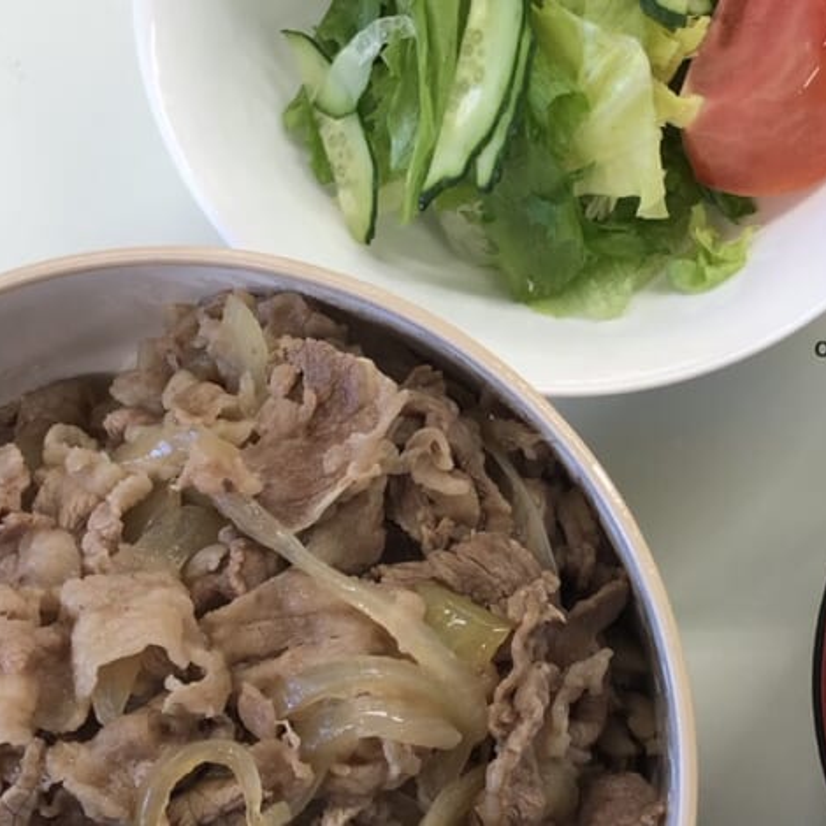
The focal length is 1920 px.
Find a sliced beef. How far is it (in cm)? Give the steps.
Position in the image: (318, 431)
Edge pixels: (282, 526), (348, 355)
Size in pixels = sqrt((348 - 282)^2 + (526 - 355)^2) = 183 px
Physical size: about 2.9 cm
Distance = focal length * physical size / size in pixels = 1920 * 2.9 / 183 = 30.4 cm
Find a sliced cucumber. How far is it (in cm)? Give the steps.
Position in the image: (340, 141)
Edge pixels: (301, 32), (373, 236)
Size in pixels = sqrt((373 - 301)^2 + (236 - 32)^2) = 216 px
Physical size: about 4.1 cm
Distance = focal length * physical size / size in pixels = 1920 * 4.1 / 216 = 36.4 cm
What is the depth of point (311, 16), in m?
0.39
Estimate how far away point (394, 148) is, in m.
0.37
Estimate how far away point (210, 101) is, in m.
0.36
